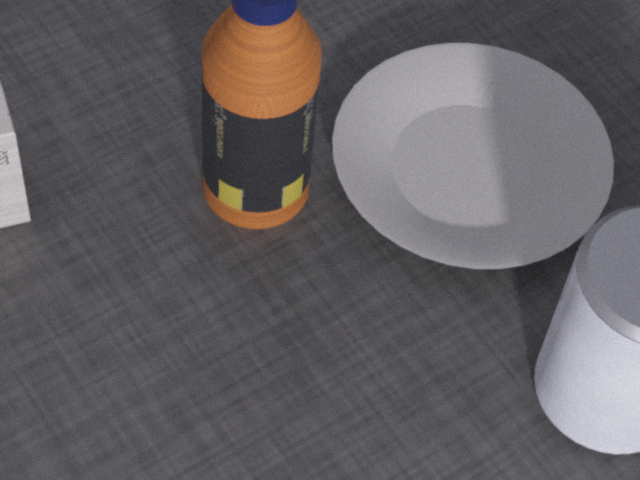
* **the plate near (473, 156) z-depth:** 80.5 cm.
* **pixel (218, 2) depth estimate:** 86.1 cm.
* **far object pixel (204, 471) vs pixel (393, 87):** Pixel (393, 87).
